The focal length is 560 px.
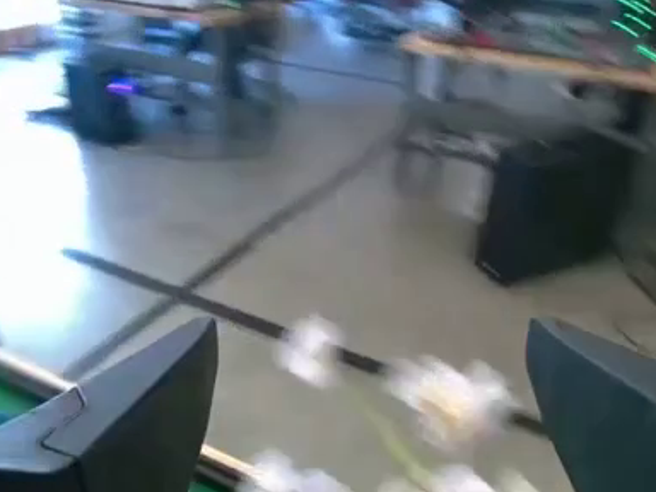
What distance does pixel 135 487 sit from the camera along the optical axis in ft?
0.230

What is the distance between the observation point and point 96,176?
314.5 centimetres

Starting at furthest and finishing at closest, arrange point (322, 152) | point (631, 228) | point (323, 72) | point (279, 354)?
point (323, 72), point (322, 152), point (631, 228), point (279, 354)

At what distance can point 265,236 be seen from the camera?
265.0 cm

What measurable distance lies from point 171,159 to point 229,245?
110.2 centimetres

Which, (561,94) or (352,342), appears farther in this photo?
(561,94)

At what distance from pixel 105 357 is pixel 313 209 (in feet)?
4.435

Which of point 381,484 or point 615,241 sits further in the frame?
point 615,241

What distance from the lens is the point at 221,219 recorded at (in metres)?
2.769

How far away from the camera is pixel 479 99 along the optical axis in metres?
2.833

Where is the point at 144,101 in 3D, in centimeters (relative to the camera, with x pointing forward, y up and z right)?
(400.1, 103.7, -132.0)

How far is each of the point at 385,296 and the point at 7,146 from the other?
2673 millimetres

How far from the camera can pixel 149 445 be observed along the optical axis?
74 mm

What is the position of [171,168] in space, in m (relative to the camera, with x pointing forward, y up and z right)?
(3.273, 0.456, -0.918)

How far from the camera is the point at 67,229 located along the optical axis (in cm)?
263.3

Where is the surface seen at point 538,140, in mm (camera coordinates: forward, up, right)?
(2250, 428, 860)

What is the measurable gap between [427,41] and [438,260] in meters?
1.052

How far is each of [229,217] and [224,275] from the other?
1.683 ft

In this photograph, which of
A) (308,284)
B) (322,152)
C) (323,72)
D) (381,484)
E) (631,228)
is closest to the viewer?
(381,484)

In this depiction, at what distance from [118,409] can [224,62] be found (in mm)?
3511

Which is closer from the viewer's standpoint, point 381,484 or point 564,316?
point 381,484

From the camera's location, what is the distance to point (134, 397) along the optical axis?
0.233 feet

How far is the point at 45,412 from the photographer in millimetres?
67
